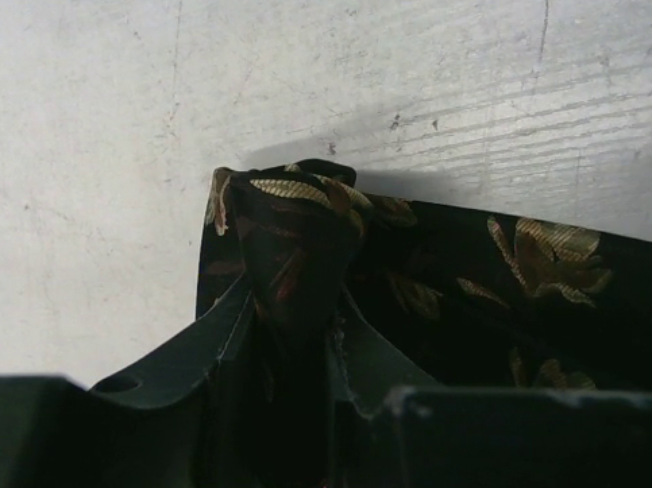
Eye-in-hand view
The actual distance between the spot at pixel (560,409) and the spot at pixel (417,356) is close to 12.2 centimeters.
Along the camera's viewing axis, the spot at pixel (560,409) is 3.3 centimeters out.
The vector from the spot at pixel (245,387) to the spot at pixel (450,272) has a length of 7.7 centimeters.
